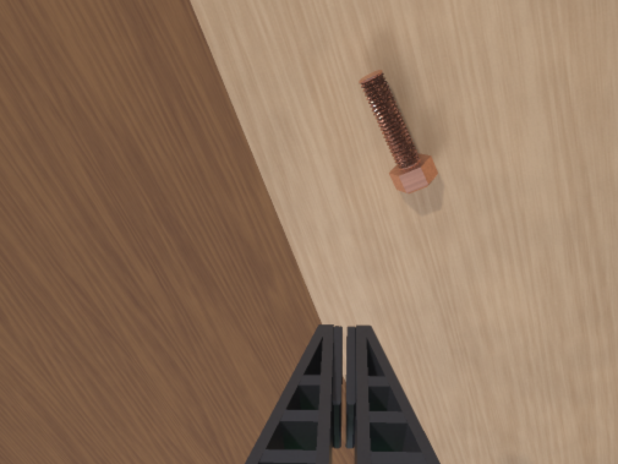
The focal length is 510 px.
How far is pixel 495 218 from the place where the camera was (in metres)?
0.258

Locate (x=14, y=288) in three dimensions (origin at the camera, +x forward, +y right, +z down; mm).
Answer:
(335, -186, 36)

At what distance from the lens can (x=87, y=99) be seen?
266mm

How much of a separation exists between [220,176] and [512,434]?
24.6 cm

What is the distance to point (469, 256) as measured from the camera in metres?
0.271

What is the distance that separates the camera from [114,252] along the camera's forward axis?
12.17 inches

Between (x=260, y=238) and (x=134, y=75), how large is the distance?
10.3 cm

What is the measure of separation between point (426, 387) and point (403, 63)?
197 mm

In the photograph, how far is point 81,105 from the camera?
26.9cm

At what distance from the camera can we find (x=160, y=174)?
0.279 metres

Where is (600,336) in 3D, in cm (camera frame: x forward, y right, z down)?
(28.0, 16.5, 5.9)

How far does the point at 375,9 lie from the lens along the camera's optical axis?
0.223m

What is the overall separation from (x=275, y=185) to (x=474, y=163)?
101mm

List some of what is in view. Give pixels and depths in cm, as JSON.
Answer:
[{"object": "bolt", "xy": [406, 156], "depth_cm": 23.7}]

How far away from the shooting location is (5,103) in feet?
0.903
